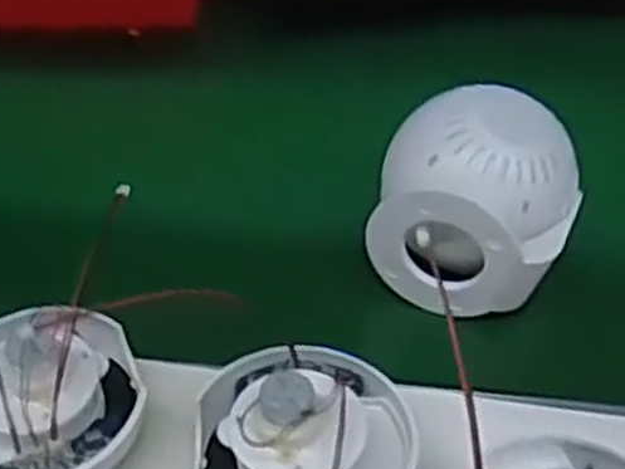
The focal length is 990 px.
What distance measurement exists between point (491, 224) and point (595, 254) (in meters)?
0.425

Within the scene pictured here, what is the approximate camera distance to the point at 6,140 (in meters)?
1.064

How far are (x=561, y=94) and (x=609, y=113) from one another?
0.044 meters

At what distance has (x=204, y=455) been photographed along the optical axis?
478 millimetres

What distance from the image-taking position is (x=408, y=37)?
881 mm

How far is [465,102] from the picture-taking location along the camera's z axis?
0.544 metres

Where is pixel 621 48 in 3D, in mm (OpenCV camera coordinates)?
(260, -156, 877)

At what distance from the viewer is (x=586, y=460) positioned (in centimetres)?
45.2

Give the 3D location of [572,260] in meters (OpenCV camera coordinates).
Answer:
(0.231, 0.026, 0.912)

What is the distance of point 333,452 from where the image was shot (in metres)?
0.441

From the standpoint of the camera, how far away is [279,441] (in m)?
0.442

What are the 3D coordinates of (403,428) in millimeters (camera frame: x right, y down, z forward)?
(42, 94, 477)

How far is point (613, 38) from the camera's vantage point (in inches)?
34.48

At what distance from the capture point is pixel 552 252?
1.787 feet
